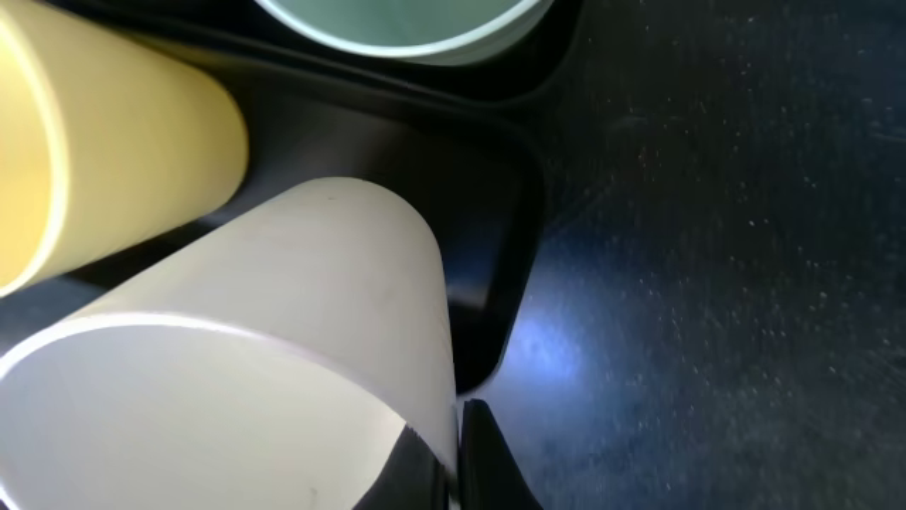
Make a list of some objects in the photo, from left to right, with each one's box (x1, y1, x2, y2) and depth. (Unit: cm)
- black tray: [51, 0, 583, 108]; 15.5 cm
- black tray: [74, 37, 544, 392]; 16.7 cm

